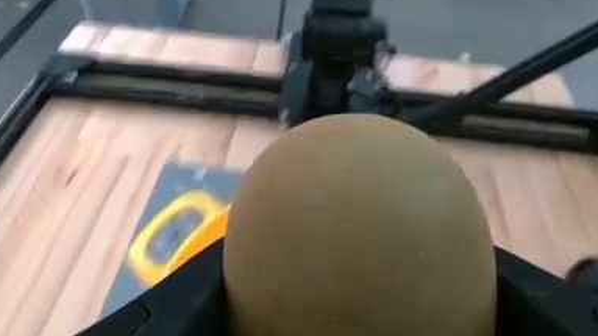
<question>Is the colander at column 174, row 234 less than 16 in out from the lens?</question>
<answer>yes</answer>
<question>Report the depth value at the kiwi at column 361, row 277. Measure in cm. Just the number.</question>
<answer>6.9</answer>
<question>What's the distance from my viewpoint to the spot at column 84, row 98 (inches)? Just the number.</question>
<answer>26.0</answer>
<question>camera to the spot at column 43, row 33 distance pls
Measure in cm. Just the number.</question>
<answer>231.1</answer>
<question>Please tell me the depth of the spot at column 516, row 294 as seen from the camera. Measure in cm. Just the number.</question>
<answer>7.9</answer>
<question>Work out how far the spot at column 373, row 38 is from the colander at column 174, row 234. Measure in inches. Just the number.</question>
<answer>15.5</answer>
